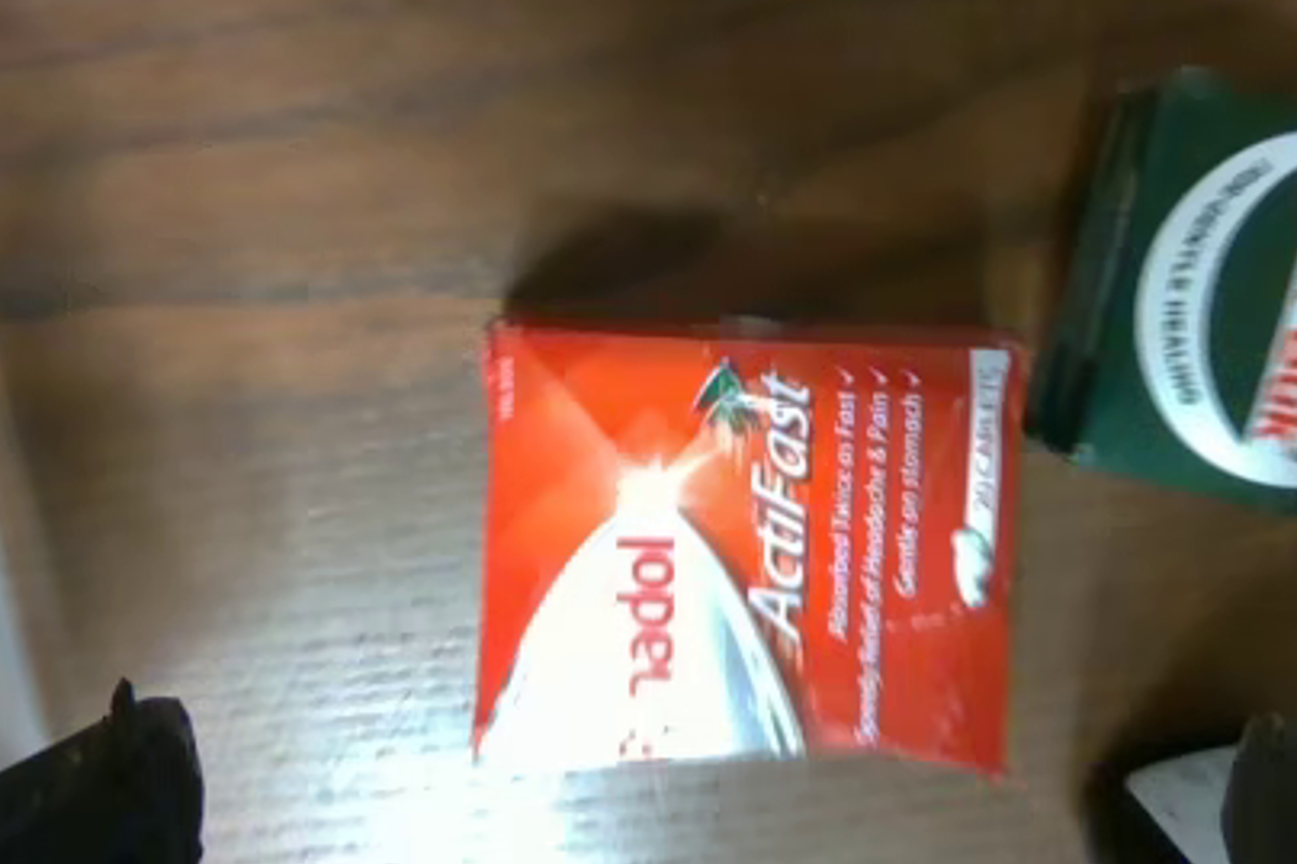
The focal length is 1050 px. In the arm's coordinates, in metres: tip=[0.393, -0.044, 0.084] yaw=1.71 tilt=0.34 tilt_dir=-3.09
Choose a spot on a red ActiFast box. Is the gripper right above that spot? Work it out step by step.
Red ActiFast box: pixel (759, 483)
Where the gripper would land: (697, 598)
Gap right in the picture ~ 0.010 m
Gap up in the picture ~ 0.018 m
Picture right, in the arm's axes = (cos(yaw), sin(yaw)) = (cos(1.71), sin(1.71)) = (-0.139, 0.990)
Picture up, in the arm's axes = (-sin(yaw), cos(yaw)) = (-0.990, -0.139)
Move = gap right * picture right + gap up * picture up = 0.010 * (-0.139, 0.990) + 0.018 * (-0.990, -0.139) = (-0.019, 0.007) m
Target = tip + move = (0.393, -0.044) + (-0.019, 0.007) = (0.374, -0.037) m
Distance to move = sqrt((-0.019)**2 + 0.007**2) = 0.02025 m
Lined up (within 0.02 m)? 0.02025 >= 0.02, so no
